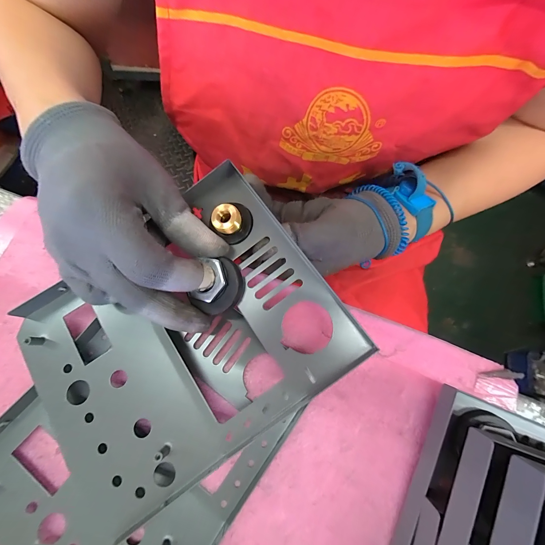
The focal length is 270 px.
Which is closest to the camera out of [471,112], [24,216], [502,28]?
[502,28]

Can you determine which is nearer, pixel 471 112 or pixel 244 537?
pixel 244 537

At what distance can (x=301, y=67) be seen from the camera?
185 millimetres

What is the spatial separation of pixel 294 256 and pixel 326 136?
10.3 centimetres

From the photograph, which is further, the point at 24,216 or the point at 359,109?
the point at 24,216

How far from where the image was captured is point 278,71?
189 mm

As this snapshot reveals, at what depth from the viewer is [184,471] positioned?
0.157m

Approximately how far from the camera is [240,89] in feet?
0.659

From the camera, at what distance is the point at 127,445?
6.36 inches

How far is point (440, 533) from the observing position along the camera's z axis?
133mm

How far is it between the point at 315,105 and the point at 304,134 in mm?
22

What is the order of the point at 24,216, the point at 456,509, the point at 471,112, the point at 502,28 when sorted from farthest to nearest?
the point at 24,216, the point at 471,112, the point at 502,28, the point at 456,509

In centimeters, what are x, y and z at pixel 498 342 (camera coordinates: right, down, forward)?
(70.3, 21.7, 83.6)

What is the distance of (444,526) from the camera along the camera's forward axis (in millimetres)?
132

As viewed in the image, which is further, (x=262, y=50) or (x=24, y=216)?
(x=24, y=216)

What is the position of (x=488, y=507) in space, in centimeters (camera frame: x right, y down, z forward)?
(9.2, 10.0, 11.5)

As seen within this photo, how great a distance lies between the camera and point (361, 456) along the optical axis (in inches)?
7.02

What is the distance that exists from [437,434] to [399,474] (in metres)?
0.041

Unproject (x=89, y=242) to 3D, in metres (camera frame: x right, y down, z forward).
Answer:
(-0.088, -0.014, 0.130)

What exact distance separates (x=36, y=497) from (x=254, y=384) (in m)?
0.147

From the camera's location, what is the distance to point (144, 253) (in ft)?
0.424

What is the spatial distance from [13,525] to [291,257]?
231 millimetres

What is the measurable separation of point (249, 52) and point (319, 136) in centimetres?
7.4
